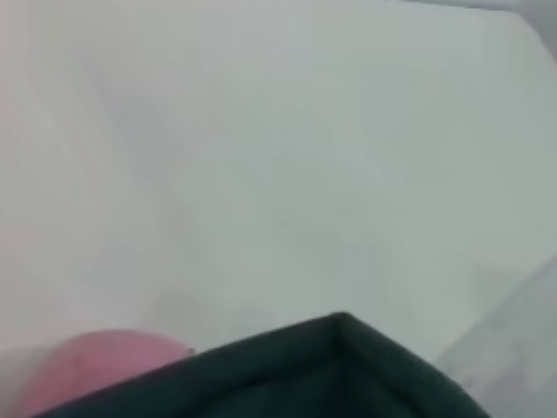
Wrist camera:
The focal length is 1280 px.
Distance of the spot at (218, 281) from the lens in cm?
Approximately 48.7 centimetres.
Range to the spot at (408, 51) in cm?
Approximately 73.4 centimetres.
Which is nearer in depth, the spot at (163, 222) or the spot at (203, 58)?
The spot at (163, 222).
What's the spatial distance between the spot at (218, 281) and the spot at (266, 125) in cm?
Approximately 11.1 centimetres.
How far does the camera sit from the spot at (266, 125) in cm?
Approximately 57.6 centimetres.
